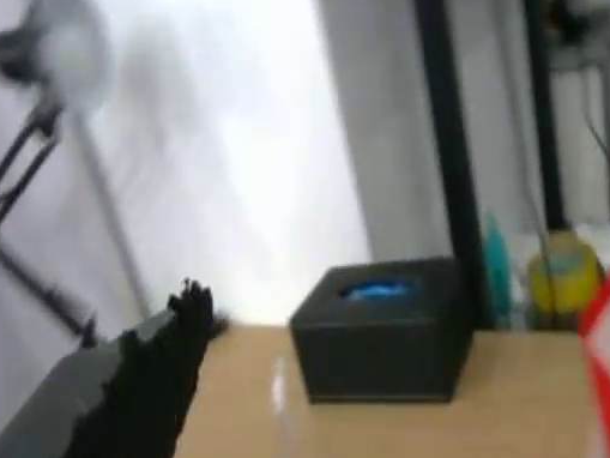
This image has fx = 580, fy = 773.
Query: Which one is less deep in the scene, the surface at x=53, y=168 or the surface at x=520, y=451?
Result: surface at x=520, y=451
Query: Note to self: check how much farther the surface at x=237, y=343 is from the camera than the surface at x=261, y=59. Report lengths in cm. Leave out the unit.
Result: 14.9
Query: I want to know how far the surface at x=356, y=197 is from the camera. Report lengths in cm. Leave out the unit.
Result: 84.4
Query: Estimate the camera's range to the surface at x=137, y=198. Report lengths in cm. Leave out the unit.
Result: 112.4
